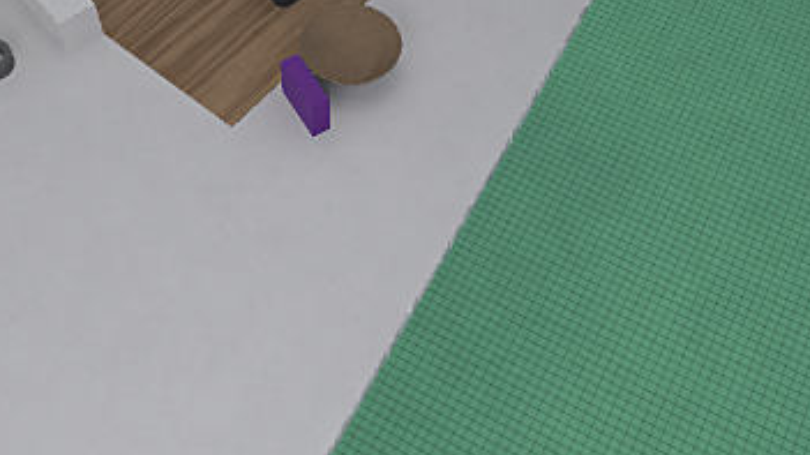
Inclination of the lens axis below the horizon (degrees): 61
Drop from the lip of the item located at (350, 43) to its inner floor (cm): 3.1
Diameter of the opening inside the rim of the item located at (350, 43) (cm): 11.8
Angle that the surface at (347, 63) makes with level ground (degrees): 0
